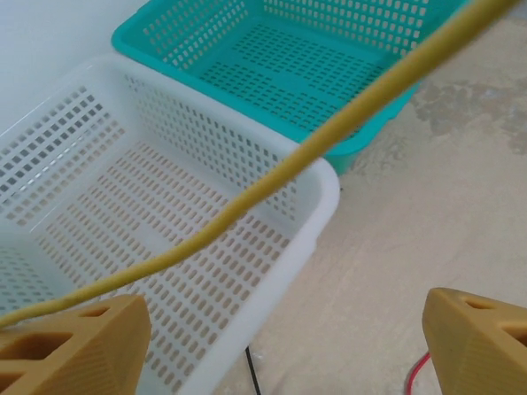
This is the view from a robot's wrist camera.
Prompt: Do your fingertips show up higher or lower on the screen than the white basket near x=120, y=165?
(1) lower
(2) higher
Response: 1

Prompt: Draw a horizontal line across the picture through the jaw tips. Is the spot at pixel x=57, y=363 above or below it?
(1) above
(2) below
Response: 2

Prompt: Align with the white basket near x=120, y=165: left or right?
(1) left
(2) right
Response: 1

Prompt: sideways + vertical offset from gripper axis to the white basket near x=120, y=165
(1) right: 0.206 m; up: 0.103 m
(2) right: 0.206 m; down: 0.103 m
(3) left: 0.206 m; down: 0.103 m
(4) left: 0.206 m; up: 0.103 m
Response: 3

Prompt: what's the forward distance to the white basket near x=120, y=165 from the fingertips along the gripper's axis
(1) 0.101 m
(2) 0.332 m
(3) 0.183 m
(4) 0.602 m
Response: 2

